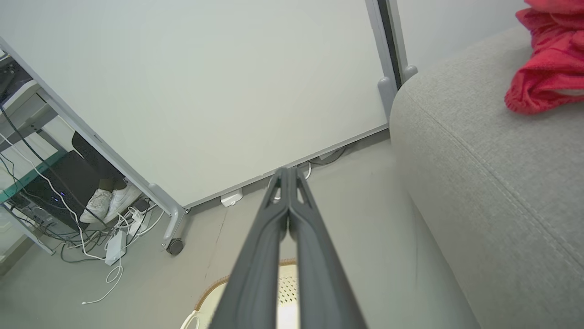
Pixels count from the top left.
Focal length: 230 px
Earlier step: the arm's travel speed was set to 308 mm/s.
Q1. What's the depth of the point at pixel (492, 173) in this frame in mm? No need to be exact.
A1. 211 mm

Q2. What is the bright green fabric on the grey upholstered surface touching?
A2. The fabric there is red, not green.

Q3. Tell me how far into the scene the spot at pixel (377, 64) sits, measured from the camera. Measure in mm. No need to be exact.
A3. 660 mm

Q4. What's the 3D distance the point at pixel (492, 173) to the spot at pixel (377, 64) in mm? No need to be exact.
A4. 547 mm

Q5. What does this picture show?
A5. A gripper points down at a grey floor, with a white board on a wheeled frame behind it, cables on the left, and red fabric on a grey upholstered surface to the right.

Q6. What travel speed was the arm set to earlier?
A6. The arm's travel speed was set to 308 mm/s.

